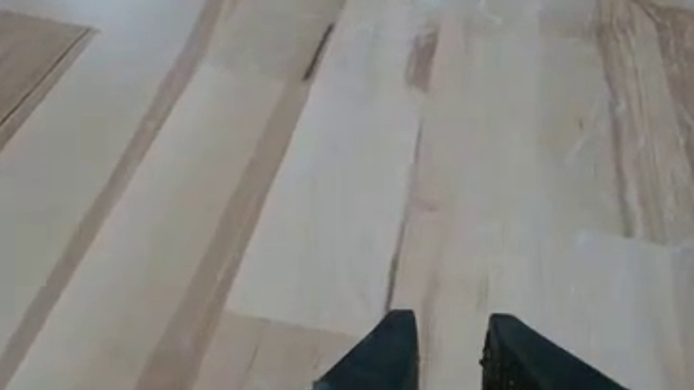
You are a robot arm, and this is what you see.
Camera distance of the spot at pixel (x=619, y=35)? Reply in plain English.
It's 284 millimetres away.
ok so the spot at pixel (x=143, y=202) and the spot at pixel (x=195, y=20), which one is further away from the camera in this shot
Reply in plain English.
The spot at pixel (x=195, y=20) is farther.
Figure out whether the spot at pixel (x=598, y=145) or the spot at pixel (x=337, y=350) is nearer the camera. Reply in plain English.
The spot at pixel (x=337, y=350), I think.
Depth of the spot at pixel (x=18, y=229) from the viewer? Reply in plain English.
Approximately 190 millimetres.
